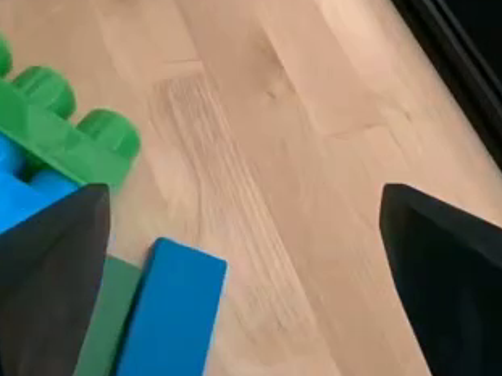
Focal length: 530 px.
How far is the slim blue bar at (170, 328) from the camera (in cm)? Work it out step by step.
Actual size: about 2.9 cm
Edge pixels: (132, 318), (210, 340)
Apparent size = sqrt((210 - 132)^2 + (340 - 318)^2) = 81 px
Distance from the camera = focal length * actual size / apparent size = 530 * 2.9 / 81 = 19.0 cm
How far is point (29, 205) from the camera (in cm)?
17.4
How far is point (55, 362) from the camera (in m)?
0.078
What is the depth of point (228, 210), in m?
0.233
